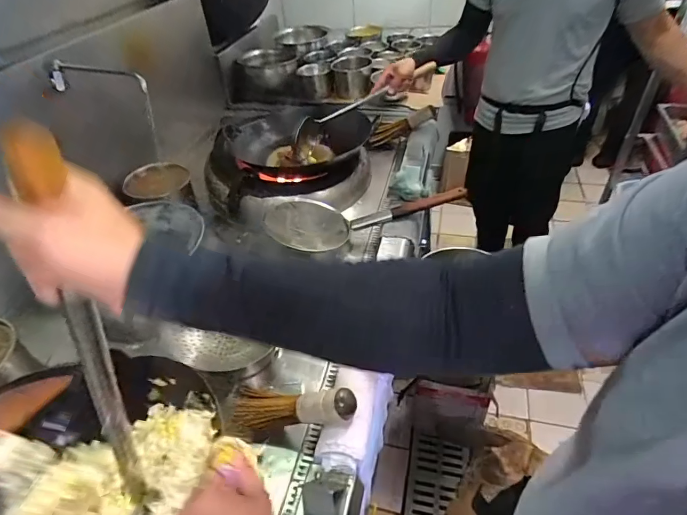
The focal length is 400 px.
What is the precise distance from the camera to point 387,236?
1063 mm

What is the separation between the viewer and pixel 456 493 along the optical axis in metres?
1.338

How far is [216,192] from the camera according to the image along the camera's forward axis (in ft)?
4.220

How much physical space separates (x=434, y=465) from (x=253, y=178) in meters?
1.128

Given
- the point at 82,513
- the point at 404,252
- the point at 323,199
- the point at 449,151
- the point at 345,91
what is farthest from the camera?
the point at 449,151

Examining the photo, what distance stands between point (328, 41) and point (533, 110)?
1067mm

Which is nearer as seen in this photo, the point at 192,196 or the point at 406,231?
the point at 406,231

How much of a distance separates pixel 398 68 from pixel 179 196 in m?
0.795

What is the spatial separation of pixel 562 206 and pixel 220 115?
1922mm

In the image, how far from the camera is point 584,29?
3.621 ft

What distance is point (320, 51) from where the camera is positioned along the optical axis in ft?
6.073

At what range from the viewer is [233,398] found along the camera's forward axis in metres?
0.787

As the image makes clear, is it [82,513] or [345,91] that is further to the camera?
[345,91]

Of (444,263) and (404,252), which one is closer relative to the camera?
(444,263)

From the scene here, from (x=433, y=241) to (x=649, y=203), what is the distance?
2034mm

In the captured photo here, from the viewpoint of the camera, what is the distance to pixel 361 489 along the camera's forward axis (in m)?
0.656

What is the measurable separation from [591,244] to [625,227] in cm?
2.0

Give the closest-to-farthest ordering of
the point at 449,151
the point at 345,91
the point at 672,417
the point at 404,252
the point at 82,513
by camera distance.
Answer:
the point at 672,417 → the point at 82,513 → the point at 404,252 → the point at 345,91 → the point at 449,151

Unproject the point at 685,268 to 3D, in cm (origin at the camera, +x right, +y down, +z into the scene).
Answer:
(18.0, 0.6, 21.2)

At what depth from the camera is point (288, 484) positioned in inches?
27.59

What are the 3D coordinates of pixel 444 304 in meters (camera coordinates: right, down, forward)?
(0.083, 0.039, 0.335)

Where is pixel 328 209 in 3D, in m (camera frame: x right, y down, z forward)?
(-0.043, -0.141, 1.195)

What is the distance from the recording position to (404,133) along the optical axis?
1529 mm
